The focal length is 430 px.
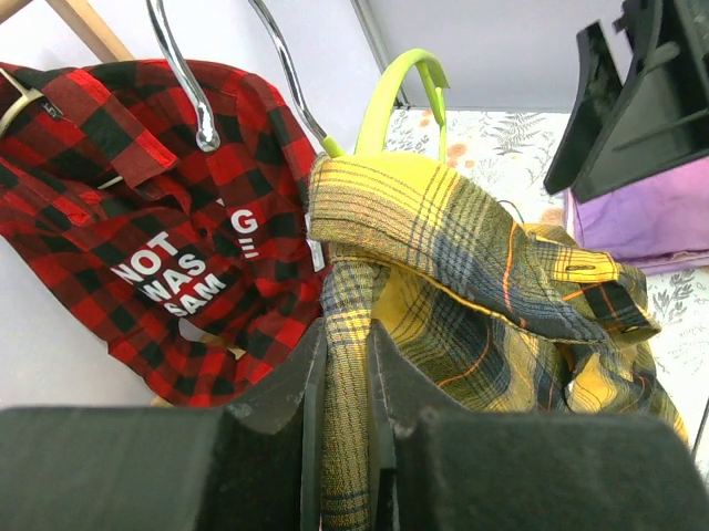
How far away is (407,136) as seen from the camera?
96.1 centimetres

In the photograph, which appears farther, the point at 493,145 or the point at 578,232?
the point at 493,145

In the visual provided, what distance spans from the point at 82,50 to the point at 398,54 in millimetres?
670

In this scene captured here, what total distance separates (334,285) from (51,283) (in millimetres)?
617

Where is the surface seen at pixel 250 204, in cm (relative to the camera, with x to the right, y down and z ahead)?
(-12.5, -7.9, 50.6)

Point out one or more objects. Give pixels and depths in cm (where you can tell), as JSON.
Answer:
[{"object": "green hanger", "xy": [388, 100]}, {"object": "shirt", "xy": [346, 332], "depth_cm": 12.3}]

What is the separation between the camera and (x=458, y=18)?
82.9cm

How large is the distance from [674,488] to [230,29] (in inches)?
33.21

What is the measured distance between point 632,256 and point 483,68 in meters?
0.52

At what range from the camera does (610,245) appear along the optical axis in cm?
58.7

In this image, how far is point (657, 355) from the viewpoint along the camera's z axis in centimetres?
50.3

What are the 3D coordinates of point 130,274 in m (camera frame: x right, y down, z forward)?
(-0.314, 0.005, 0.592)

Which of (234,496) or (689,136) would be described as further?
(689,136)

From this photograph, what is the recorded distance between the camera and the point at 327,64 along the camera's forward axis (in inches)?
35.27

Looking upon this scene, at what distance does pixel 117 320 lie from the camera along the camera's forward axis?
0.65 m

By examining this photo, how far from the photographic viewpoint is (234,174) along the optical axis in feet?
1.56

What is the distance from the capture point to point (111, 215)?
1.593 ft
